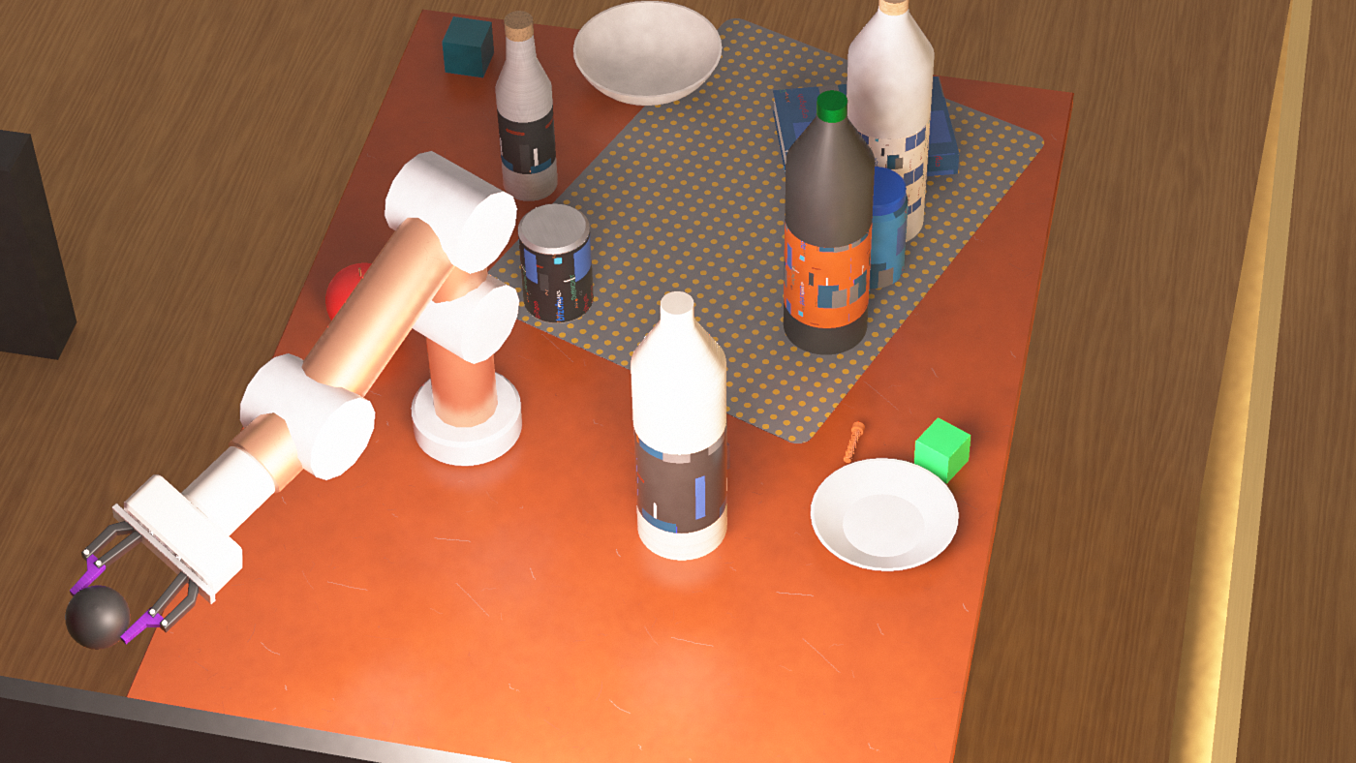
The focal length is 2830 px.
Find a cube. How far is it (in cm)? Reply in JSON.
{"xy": [468, 46], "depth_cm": 321.0}
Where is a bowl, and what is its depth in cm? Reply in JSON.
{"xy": [647, 51], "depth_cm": 325.8}
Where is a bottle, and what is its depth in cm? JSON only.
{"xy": [828, 231], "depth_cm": 280.3}
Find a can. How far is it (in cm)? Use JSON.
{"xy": [556, 263], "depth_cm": 290.0}
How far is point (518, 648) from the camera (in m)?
2.68
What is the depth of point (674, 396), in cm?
257.9
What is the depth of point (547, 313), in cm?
295.4
